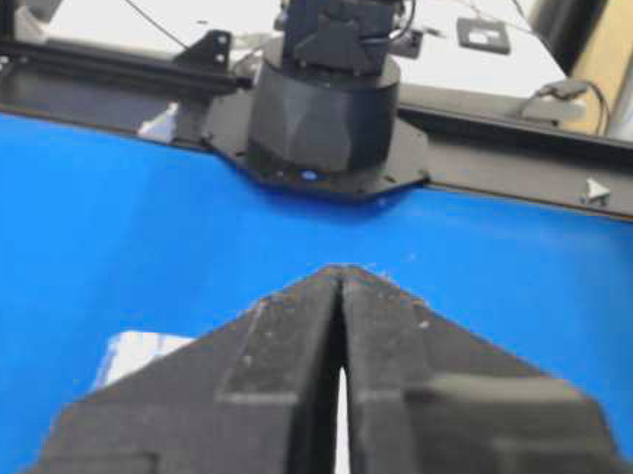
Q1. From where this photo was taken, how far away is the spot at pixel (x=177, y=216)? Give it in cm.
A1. About 74.8cm from the camera.

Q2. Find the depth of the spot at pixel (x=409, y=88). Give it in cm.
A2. Looks like 112.0cm.

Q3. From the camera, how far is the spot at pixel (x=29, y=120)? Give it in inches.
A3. It's roughly 33.6in from the lens.

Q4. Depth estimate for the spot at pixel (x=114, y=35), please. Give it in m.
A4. Roughly 1.086m from the viewpoint.

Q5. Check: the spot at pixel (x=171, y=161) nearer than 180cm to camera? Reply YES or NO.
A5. YES.

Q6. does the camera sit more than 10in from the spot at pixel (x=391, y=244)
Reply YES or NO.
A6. YES.

